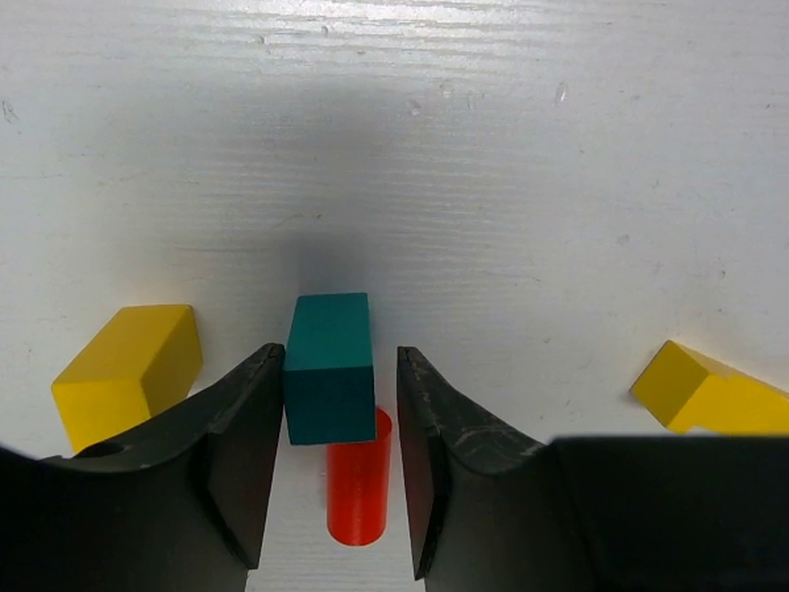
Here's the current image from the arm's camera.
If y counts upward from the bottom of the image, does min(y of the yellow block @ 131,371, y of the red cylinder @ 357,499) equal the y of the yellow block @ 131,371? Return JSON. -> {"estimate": "no"}
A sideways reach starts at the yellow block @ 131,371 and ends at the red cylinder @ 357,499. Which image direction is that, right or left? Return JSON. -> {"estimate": "right"}
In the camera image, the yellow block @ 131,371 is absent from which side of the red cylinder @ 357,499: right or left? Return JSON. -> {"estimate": "right"}
